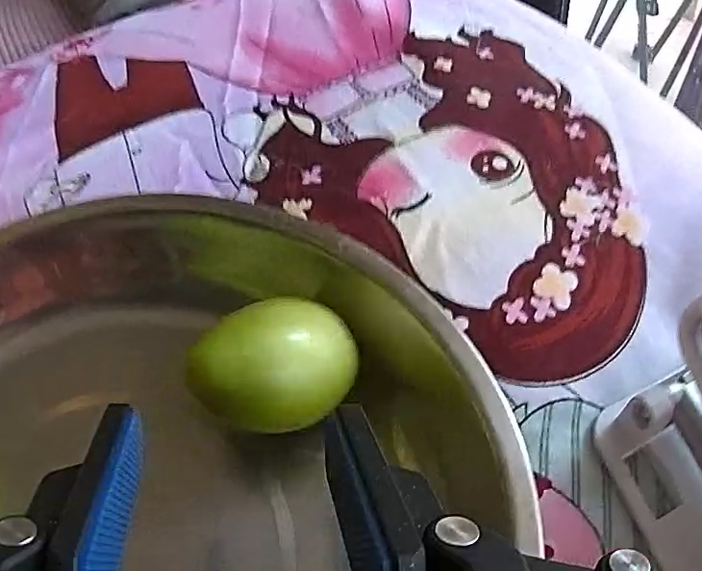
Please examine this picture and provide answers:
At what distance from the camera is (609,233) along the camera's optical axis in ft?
0.712

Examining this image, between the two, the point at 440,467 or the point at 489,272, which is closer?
the point at 440,467

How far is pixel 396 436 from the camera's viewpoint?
16.9 cm

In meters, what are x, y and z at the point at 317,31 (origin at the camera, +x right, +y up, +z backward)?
(-0.015, 0.147, -0.322)

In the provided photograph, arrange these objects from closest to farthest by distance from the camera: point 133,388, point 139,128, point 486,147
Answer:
point 133,388 → point 486,147 → point 139,128

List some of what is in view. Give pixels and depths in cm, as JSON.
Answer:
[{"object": "stand", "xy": [693, 524], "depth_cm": 15.0}, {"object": "rounder green fruit", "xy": [274, 366], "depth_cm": 15.6}]

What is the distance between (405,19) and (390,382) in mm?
233

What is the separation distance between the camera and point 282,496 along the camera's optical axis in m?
0.164

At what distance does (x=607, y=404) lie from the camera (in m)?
0.180

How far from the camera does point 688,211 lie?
8.71 inches

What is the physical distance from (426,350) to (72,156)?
0.679ft

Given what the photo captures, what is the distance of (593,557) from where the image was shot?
150mm

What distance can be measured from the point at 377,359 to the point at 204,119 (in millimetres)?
166

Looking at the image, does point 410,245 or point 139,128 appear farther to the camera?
point 139,128

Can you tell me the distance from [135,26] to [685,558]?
410mm

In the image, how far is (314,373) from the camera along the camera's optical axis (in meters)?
0.161

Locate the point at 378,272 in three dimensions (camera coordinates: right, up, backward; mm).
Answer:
(8, 4, -173)

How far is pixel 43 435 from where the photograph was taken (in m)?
0.175
